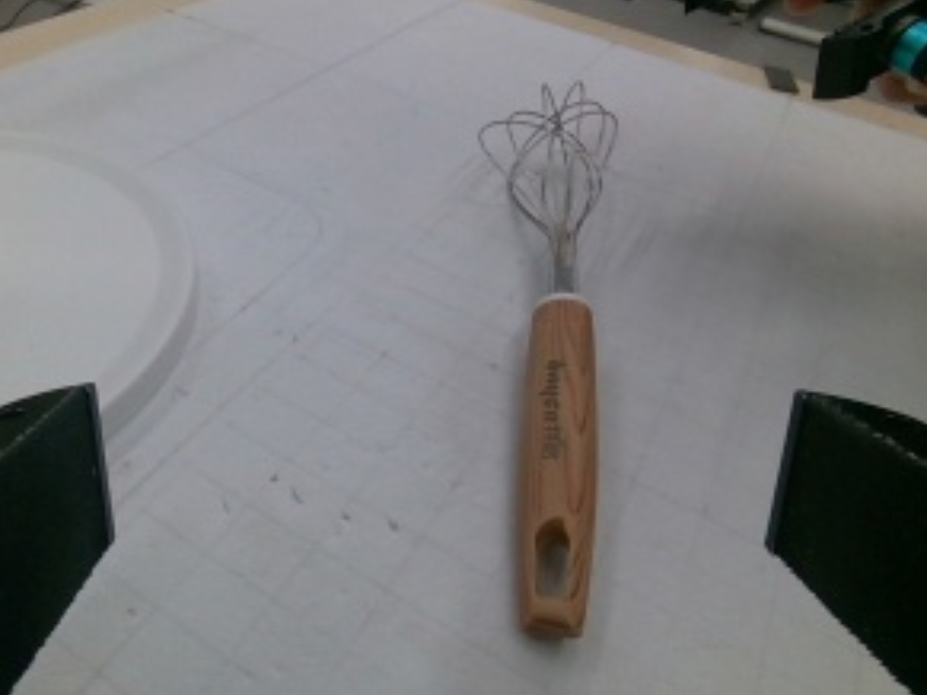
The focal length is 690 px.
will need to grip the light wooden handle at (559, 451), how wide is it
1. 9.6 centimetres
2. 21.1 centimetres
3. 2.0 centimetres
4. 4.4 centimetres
3
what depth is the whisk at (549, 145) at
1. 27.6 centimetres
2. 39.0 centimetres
2
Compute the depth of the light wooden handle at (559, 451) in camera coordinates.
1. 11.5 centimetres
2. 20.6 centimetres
2
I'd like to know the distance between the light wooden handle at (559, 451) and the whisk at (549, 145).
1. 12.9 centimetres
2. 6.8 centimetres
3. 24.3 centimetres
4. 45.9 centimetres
3
